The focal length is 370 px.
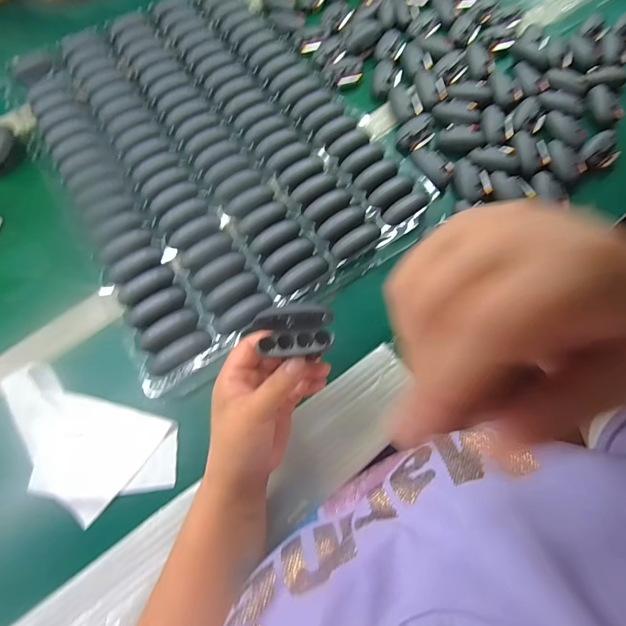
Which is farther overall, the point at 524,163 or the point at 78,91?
the point at 78,91

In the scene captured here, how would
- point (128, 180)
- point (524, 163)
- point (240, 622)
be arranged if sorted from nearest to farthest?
point (240, 622) → point (524, 163) → point (128, 180)

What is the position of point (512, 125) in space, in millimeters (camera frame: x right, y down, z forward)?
(276, -260, 457)

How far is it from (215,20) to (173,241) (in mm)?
392

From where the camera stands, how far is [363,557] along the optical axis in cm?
25.5

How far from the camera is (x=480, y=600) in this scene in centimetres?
20.6

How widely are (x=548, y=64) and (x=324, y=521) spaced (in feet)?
2.098

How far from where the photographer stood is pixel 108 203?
480mm

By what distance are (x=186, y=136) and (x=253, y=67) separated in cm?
15.4

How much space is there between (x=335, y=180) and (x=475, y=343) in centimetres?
39.9

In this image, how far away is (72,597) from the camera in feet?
1.306

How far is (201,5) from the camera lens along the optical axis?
1.844 ft

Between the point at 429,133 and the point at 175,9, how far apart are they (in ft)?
1.514

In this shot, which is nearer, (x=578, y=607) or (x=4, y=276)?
(x=578, y=607)

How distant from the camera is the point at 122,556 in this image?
0.402 meters

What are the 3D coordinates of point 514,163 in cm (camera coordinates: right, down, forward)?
(26.7, -19.9, 44.5)

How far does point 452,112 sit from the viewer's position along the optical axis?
1.553 feet

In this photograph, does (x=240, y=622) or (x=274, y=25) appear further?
(x=274, y=25)

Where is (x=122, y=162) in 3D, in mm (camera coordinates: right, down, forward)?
(-248, -205, 500)

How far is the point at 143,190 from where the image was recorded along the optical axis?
48.6 centimetres

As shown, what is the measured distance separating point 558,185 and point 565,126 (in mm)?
99

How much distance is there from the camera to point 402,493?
0.913 ft

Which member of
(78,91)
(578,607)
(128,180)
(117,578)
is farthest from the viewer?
(78,91)
